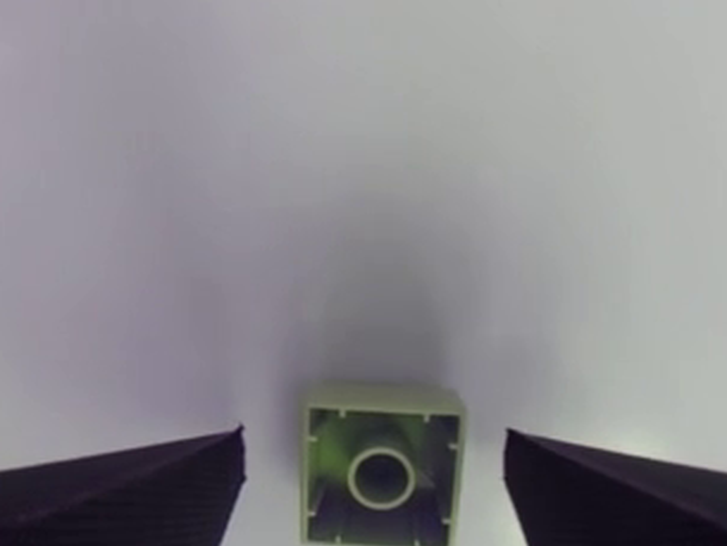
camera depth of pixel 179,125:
14 centimetres
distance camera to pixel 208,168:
14 centimetres
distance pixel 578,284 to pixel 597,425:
4 centimetres
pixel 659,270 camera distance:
13 centimetres
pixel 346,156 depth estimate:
13 centimetres
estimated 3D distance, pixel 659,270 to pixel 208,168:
12 centimetres
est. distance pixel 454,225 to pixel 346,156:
3 centimetres
